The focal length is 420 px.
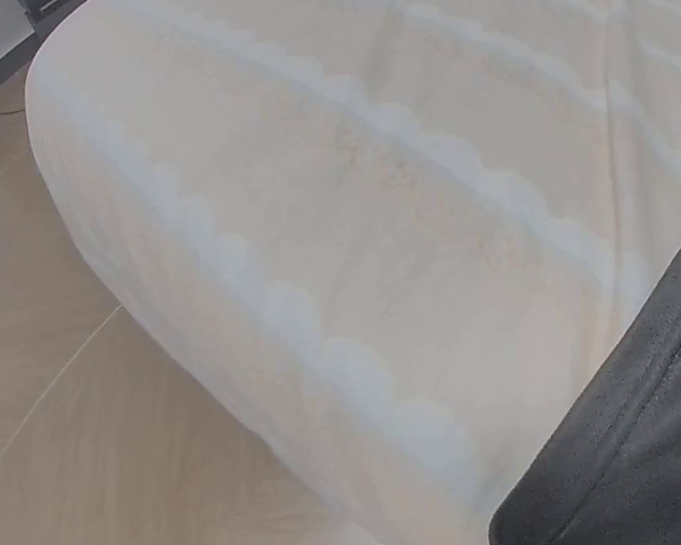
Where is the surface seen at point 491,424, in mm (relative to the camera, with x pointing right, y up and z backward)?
(36, -37, -95)

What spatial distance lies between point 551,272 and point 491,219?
0.085 ft

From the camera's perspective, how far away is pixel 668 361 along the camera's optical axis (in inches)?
3.51

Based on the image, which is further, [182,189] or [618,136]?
[182,189]

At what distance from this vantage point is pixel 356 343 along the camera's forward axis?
0.116 metres

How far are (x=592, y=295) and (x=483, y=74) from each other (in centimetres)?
11.1

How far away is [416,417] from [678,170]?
5.22 inches

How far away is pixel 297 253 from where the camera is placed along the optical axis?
0.443 ft

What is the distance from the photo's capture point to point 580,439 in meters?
0.085

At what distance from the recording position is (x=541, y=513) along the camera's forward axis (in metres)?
0.080

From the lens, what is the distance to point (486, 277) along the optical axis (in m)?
0.116

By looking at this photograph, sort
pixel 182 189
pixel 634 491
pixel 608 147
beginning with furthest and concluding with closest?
pixel 182 189 > pixel 608 147 > pixel 634 491

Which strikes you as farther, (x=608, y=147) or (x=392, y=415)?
(x=608, y=147)

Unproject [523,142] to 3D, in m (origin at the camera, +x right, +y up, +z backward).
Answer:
(0.063, 0.049, -0.142)

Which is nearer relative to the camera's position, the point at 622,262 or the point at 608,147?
the point at 622,262

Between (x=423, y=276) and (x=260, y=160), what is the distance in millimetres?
79

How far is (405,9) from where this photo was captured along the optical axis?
8.30 inches

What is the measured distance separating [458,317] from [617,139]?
0.099 meters

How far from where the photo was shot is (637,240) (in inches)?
4.37

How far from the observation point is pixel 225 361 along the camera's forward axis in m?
0.152

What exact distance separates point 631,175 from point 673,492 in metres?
0.110

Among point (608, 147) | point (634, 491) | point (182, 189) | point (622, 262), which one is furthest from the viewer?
point (182, 189)

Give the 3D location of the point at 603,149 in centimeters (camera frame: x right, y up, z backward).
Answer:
(9.2, 5.0, -13.5)
